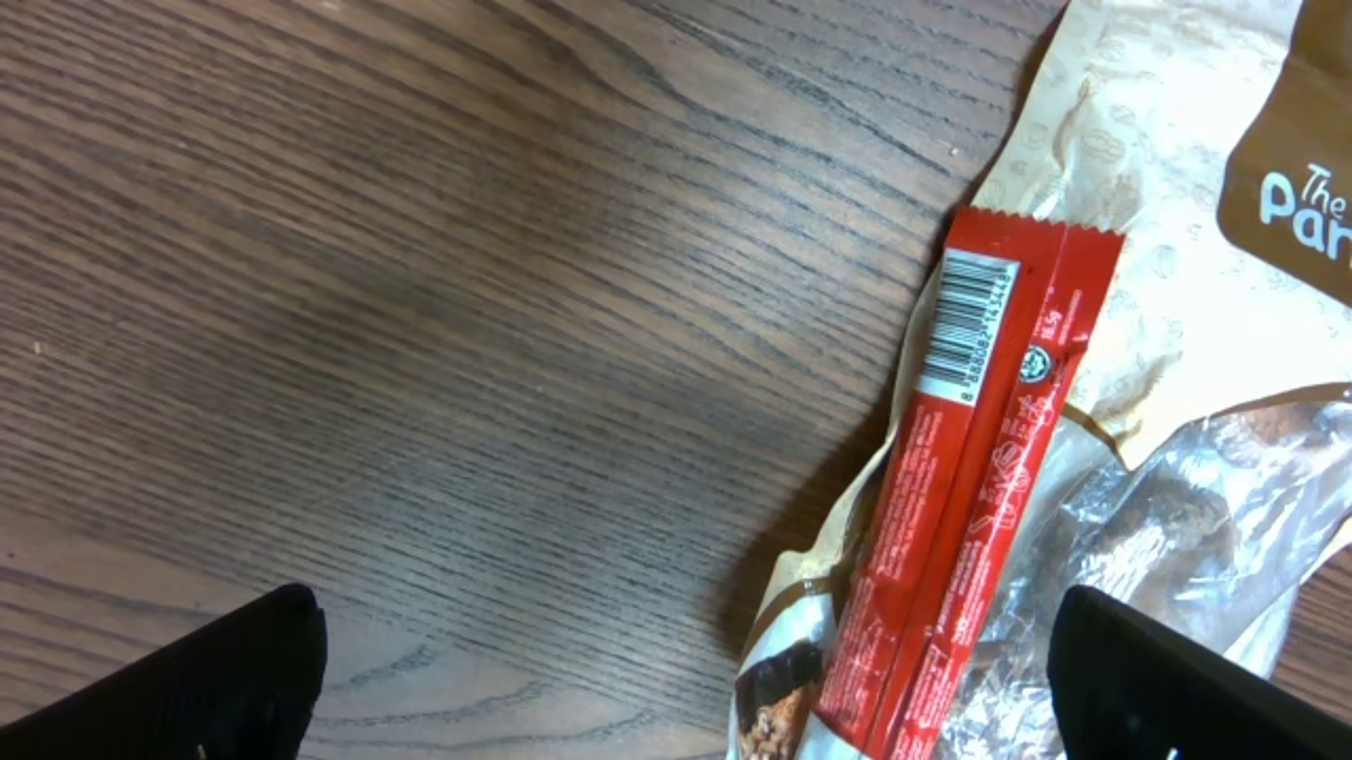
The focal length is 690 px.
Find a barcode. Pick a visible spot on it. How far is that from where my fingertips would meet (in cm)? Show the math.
Where the fingertips would meet: pixel (671, 624), depth: about 9.5 cm
Barcode: pixel (979, 275), depth: about 14.9 cm
Forward = object depth - fingertip depth = 14.9 - 9.5 = 5.4 cm
Right of the fingertips: about 6.6 cm
Down from the fingertips: about -5.7 cm
Distance = sqrt(forward^2 + right^2 + down^2) = sqrt(5.4^2 + 6.6^2 + (-5.7)^2) = 10.3 cm
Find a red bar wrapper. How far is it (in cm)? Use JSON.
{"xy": [1006, 328], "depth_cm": 14.5}
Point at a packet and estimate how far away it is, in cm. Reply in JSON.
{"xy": [1179, 148], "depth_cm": 13.9}
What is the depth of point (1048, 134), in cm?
14.7
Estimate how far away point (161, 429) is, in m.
0.160
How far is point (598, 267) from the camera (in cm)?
15.7
